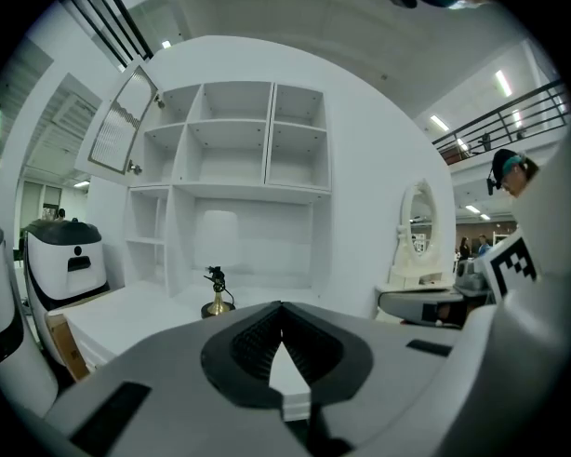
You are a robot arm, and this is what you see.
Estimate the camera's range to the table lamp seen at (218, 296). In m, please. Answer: 0.443 m
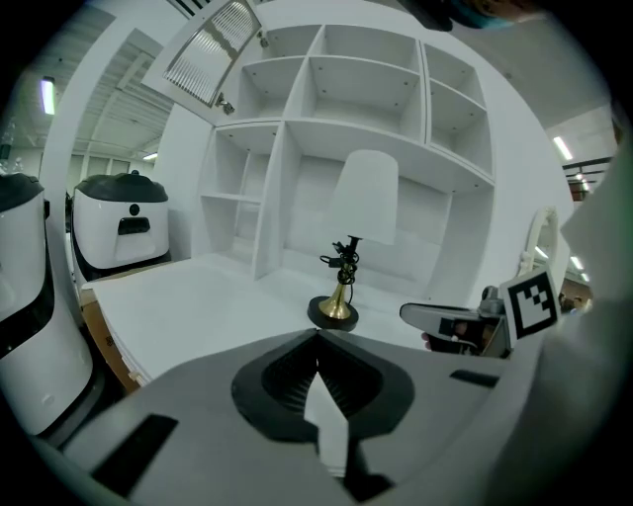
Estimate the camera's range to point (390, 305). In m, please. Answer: 0.485 m
